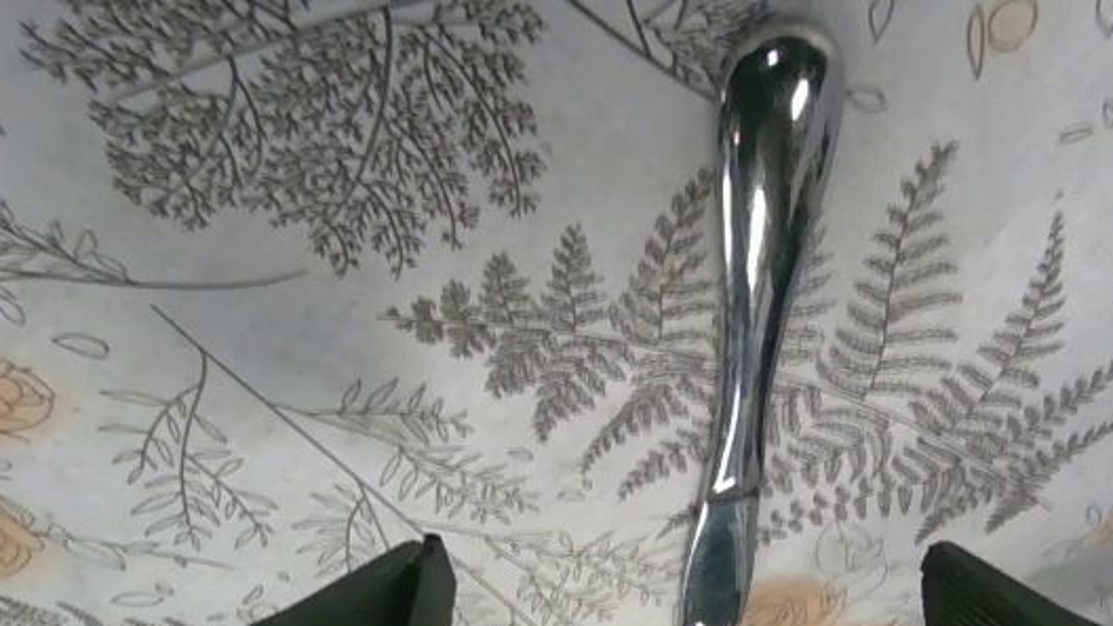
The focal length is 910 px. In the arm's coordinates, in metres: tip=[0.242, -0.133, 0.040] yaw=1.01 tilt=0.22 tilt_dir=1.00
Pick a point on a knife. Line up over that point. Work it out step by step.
Knife: at (785, 72)
Where the gripper would land: (647, 410)
Error right in the picture ≈ 0.021 m
Error up in the picture ≈ 0.065 m
Picture right, in the arm's axes = (cos(yaw), sin(yaw)) = (cos(1.01), sin(1.01)) = (0.532, 0.847)
Picture up, in the arm's axes = (-sin(yaw), cos(yaw)) = (-0.847, 0.532)
Move = error right * picture right + error up * picture up = 0.021 * (0.532, 0.847) + 0.065 * (-0.847, 0.532) = (-0.044, 0.052) m
Target = tip + move = (0.242, -0.133) + (-0.044, 0.052) = (0.198, -0.081) m
Distance to move = sqrt((-0.044)^2 + 0.052^2) = 0.068 m
Already lined up (within 0.02 m)? 0.068 >= 0.02, so no
